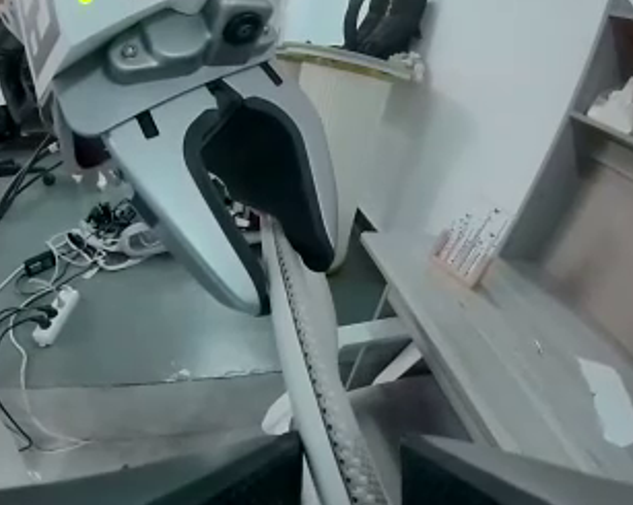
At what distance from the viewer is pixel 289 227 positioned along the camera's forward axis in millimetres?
170

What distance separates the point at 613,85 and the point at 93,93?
782 millimetres

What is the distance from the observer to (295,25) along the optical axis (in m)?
2.952

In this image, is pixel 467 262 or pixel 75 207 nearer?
pixel 467 262

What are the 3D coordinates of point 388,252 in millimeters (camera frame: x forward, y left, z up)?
(545, -128, 1)

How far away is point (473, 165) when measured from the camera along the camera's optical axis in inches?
33.66

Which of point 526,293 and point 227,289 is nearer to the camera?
point 227,289

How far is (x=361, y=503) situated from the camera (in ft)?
0.270

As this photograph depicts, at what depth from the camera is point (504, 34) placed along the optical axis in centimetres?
70.3

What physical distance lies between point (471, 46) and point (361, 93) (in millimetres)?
402

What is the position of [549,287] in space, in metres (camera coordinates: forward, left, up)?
(0.561, -0.500, -0.068)

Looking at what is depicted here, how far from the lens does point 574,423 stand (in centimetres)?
28.1

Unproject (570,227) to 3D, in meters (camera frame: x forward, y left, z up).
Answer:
(0.571, -0.565, 0.067)

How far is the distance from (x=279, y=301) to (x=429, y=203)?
102.9 centimetres

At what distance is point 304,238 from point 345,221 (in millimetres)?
950

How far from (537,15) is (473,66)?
0.253m

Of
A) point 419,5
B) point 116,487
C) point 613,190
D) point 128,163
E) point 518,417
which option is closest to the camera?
point 116,487

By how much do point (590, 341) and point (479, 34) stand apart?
92.1 centimetres

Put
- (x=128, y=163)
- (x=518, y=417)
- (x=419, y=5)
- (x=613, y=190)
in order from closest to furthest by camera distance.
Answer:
(x=128, y=163) → (x=518, y=417) → (x=613, y=190) → (x=419, y=5)

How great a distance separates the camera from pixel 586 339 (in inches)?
17.00

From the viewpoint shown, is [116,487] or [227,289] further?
[227,289]

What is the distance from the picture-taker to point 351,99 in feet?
2.805

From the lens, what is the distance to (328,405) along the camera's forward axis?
0.109m
